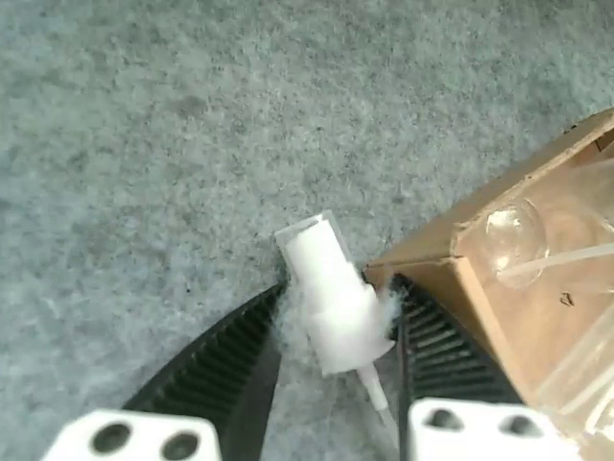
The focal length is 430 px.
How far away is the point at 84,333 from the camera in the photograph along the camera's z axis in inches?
3.91

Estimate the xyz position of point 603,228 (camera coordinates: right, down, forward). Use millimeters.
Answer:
(127, 0, 186)

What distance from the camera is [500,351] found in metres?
0.101

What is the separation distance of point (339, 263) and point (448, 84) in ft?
0.324

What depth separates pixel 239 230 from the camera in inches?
4.73

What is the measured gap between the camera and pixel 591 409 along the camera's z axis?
171mm

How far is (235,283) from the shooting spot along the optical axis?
11.7 cm

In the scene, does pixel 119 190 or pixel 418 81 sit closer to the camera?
pixel 119 190

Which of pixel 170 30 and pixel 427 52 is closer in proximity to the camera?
pixel 170 30

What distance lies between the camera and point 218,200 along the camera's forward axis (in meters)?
0.119

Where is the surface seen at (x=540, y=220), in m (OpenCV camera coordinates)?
(0.094, -0.003, 0.175)

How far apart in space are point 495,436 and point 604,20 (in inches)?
10.09

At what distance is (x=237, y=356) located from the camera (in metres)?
0.099

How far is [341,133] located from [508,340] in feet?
0.314

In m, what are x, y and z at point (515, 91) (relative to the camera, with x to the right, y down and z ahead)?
(0.090, -0.059, 0.187)

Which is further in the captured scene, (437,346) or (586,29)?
(586,29)

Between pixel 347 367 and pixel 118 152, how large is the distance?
0.079m

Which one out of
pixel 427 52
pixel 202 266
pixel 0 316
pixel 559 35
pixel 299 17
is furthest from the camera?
pixel 559 35

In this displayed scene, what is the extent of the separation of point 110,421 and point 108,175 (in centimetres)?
5.8

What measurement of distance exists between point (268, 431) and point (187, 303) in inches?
1.58

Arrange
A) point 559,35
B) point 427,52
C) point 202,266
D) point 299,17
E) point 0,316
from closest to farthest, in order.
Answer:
point 0,316
point 202,266
point 299,17
point 427,52
point 559,35

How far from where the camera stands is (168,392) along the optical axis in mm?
87

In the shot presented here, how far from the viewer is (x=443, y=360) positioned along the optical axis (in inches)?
3.69
